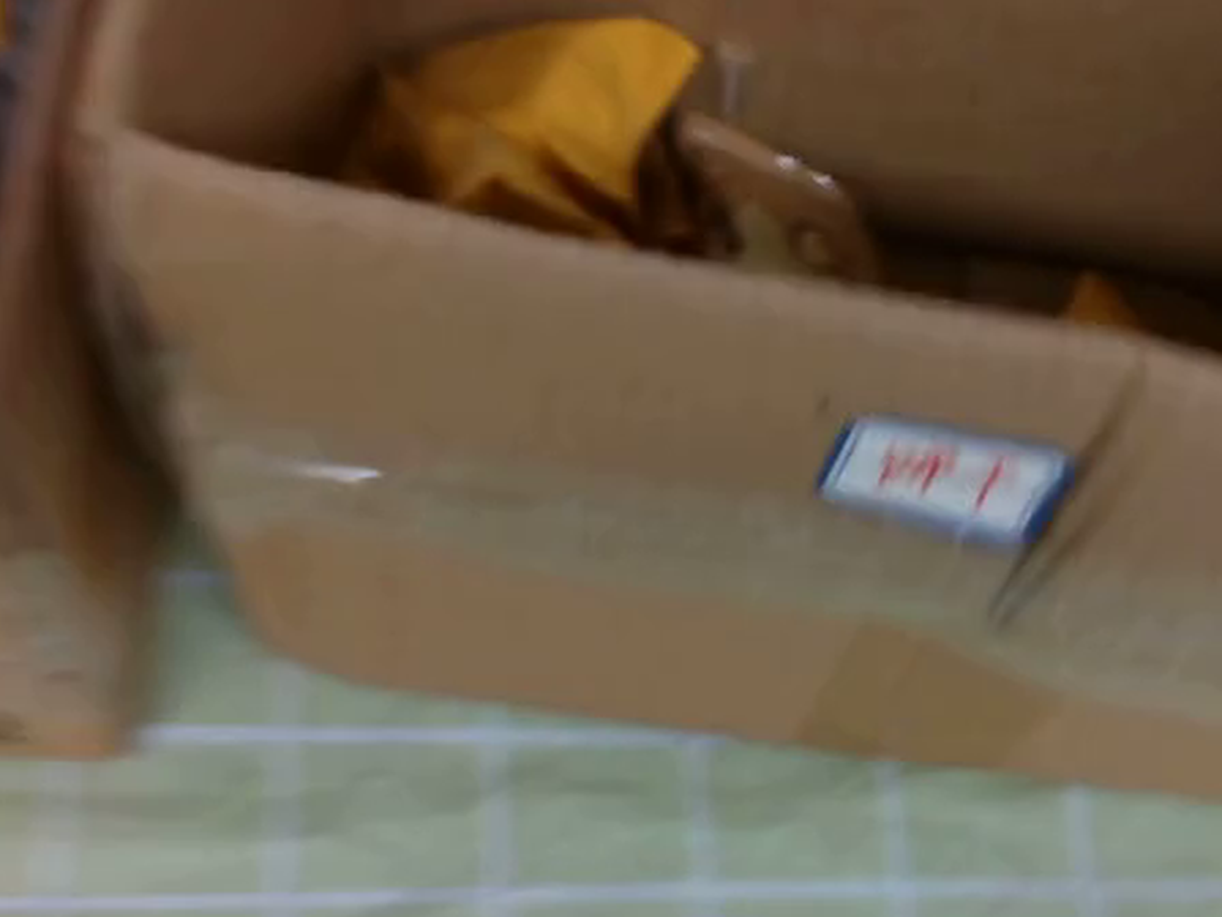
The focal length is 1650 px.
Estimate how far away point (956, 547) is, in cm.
28.8
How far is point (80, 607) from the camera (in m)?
0.313
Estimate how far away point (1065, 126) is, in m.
0.420
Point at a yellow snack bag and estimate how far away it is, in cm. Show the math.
Position in the image: (525, 124)
Opposite edges: (389, 73), (651, 140)
Size in the image = sqrt((651 - 389)^2 + (140 - 73)^2) = 270 px
Real size: about 6.6 cm
Distance = focal length * real size / size in the image = 1650 * 6.6 / 270 = 40.3 cm
